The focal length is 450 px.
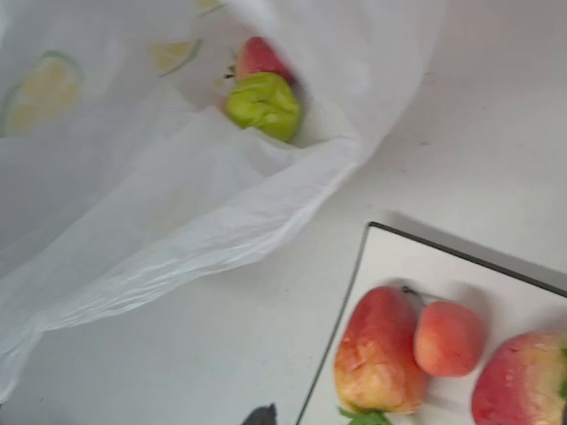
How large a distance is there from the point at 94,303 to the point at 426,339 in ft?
0.582

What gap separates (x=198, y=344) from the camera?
41.9cm

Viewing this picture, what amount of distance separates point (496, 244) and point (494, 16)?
0.173 m

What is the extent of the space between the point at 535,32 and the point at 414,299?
0.199m

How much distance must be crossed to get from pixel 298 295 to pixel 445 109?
0.575ft

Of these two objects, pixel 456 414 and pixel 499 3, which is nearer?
pixel 456 414

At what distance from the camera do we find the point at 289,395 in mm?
338

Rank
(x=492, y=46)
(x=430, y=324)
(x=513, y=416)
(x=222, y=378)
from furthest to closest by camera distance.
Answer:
(x=222, y=378)
(x=492, y=46)
(x=430, y=324)
(x=513, y=416)

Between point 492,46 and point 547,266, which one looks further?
point 492,46

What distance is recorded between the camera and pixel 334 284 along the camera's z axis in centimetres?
33.9

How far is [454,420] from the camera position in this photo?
25.1cm

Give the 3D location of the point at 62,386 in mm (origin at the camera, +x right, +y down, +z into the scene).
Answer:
(-212, 161, 535)

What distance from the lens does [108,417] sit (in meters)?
0.466

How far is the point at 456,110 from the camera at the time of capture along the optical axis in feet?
1.017

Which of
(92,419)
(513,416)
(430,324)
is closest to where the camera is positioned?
(513,416)

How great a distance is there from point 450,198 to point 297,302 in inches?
5.53

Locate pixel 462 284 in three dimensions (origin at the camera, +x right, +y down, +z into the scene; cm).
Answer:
(11.3, 4.2, 26.7)

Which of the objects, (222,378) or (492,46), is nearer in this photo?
(492,46)

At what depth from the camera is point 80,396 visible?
505 millimetres

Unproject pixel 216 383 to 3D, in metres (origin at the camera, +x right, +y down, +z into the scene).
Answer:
(-0.047, 0.126, 0.391)

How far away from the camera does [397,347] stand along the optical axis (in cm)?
25.0

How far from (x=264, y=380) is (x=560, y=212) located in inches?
9.41

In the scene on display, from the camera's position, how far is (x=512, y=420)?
0.635 ft
